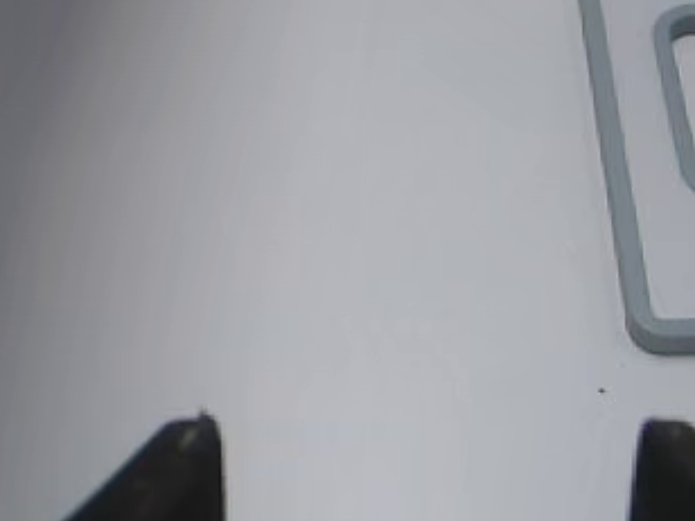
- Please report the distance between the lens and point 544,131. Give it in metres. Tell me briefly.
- The distance from the camera to point 544,131 is 0.445m.
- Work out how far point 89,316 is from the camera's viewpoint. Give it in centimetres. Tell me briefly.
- Looking through the camera, point 89,316 is about 41.0cm away.
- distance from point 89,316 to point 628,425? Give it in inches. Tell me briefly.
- Measured in 3D, the distance from point 89,316 to point 628,425 is 7.7in.
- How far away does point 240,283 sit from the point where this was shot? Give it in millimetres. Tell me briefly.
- The distance from the camera to point 240,283 is 414mm.
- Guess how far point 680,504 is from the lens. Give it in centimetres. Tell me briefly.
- The camera is separated from point 680,504 by 9.9cm.
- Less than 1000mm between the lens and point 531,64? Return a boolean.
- True
